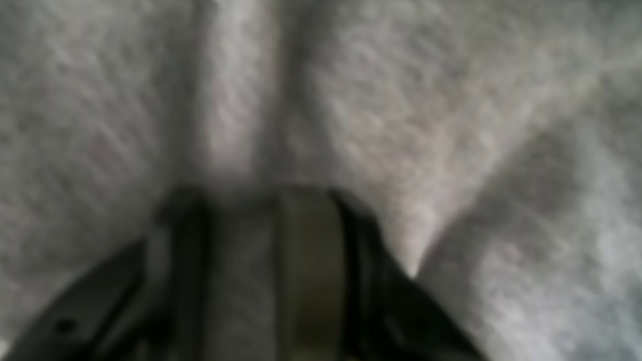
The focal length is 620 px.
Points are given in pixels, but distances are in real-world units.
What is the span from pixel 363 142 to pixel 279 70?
2.0 centimetres

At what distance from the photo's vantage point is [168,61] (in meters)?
0.111

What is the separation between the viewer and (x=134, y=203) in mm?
110

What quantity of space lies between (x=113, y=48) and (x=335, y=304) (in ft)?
0.192

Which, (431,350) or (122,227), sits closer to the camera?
(431,350)

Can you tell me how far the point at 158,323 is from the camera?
86 mm

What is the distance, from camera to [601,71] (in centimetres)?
13.3

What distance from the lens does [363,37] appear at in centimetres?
12.0

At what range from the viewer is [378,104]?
120 mm

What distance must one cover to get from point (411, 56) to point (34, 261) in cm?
7.8

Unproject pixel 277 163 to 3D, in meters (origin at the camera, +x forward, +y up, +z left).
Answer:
(0.117, 0.003, 0.009)

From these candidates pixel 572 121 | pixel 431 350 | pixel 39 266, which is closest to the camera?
pixel 431 350

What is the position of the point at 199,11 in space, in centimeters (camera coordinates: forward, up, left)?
(11.1, 2.9, 2.2)

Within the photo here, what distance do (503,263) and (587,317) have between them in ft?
0.072

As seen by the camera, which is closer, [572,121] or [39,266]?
[39,266]

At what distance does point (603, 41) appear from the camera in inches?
5.23

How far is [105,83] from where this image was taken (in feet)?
0.353
